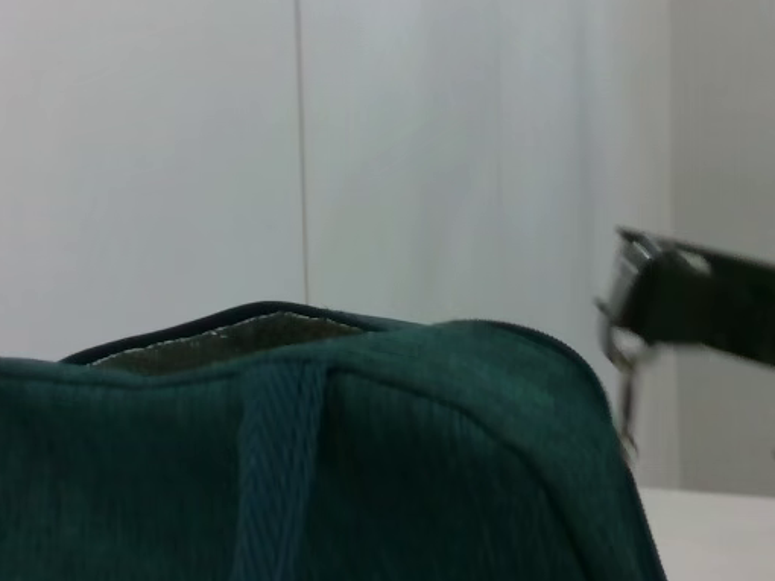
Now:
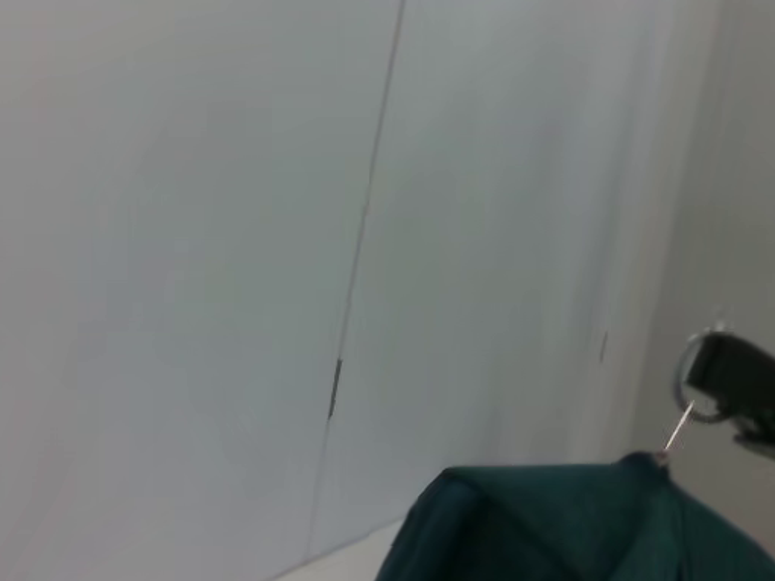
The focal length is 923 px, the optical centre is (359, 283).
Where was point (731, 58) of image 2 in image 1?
[687, 15]
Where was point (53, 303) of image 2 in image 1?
[13, 311]
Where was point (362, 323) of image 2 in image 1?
[324, 305]
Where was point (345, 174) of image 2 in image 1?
[272, 176]
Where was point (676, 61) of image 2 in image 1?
[624, 28]
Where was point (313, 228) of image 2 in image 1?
[251, 227]
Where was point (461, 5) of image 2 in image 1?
[356, 15]
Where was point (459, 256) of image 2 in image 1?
[416, 236]
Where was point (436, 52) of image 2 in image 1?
[341, 59]
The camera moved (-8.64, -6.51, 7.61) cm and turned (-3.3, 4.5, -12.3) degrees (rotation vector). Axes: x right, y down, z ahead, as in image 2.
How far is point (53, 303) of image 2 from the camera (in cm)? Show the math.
Same point in image 1: (13, 311)
Lens distortion: small
Without the rotation = (13, 311) rotated by (3.3, -4.5, 12.3) degrees = (-65, 173)
Parallax in y = 173 - 303 = -130 px
Pixels from centre = 173 - 283 = -110 px
Depth = (focal length * move down - pixels from centre * move ahead) / parallax = (923 * (-6.51) - (-110) * 7.61) / (-130) = (-6008.73 - (-837.1)) / (-130) = -5171.63 / (-130) = 39.8 cm
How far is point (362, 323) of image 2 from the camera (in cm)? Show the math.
Same point in image 1: (324, 305)
Lens distortion: small
Without the rotation = (324, 305) rotated by (3.3, -4.5, 12.3) degrees = (253, 236)
Parallax in x = 253 - 362 = -109 px
Pixels from centre = 253 - 359 = -106 px
Depth = (focal length * move right - pixels from centre * move ahead) / parallax = (923 * (-8.64) - (-106) * 7.61) / (-109) = (-7974.72 - (-806.66)) / (-109) = -7168.06 / (-109) = 65.8 cm
